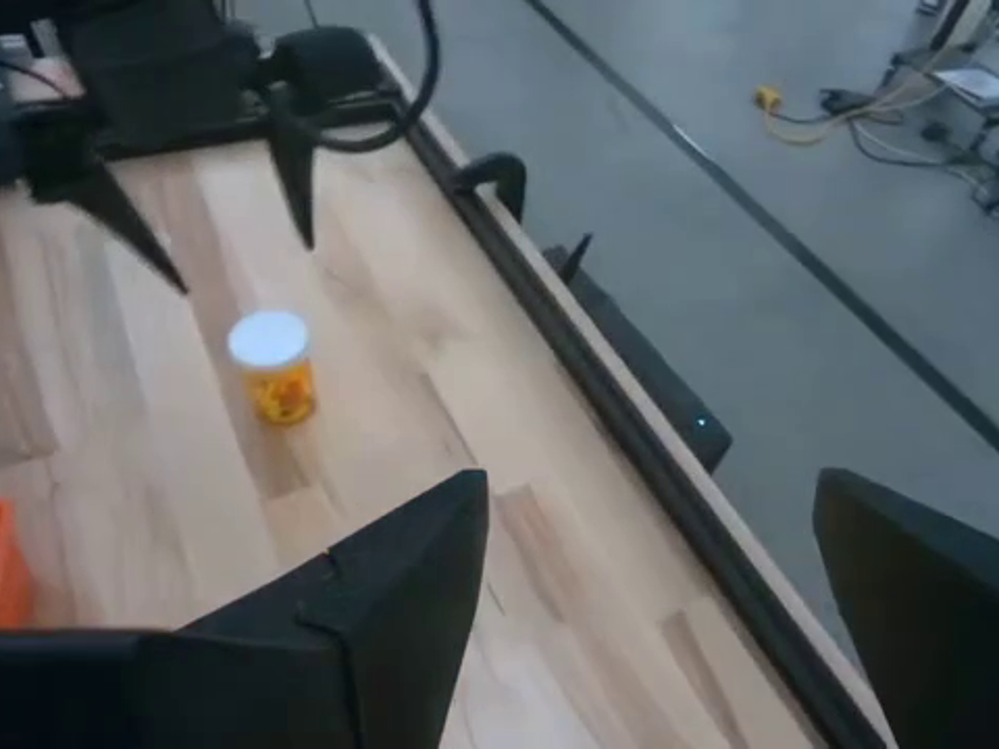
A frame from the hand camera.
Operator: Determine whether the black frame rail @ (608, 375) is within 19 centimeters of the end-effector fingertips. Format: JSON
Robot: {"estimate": false}
